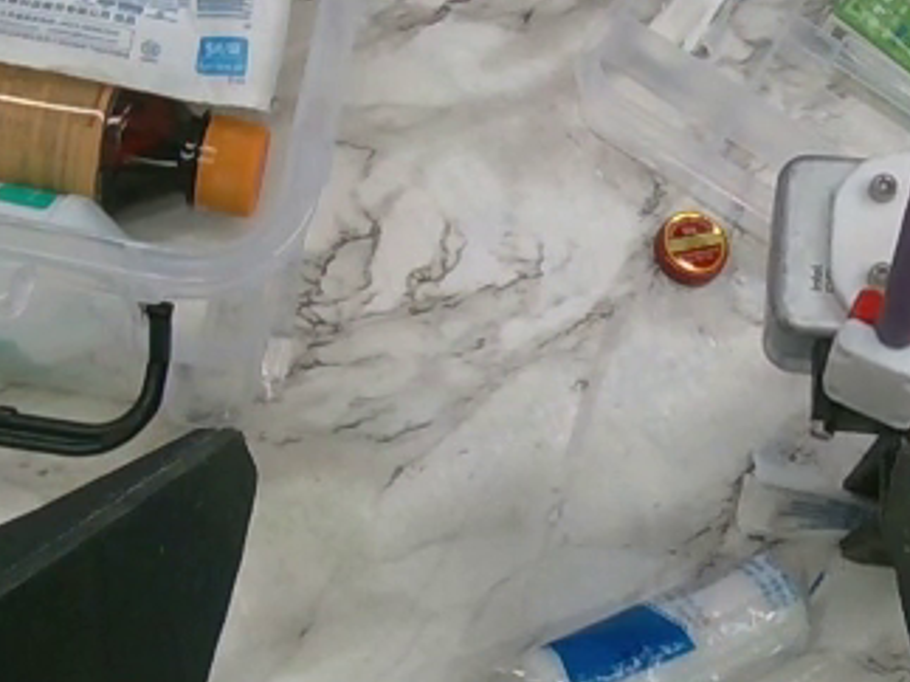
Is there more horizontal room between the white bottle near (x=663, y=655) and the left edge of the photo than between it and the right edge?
Yes.
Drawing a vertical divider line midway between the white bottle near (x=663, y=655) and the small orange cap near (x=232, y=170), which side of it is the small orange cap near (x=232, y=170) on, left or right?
Left.
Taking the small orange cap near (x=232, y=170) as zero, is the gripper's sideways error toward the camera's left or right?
Right.
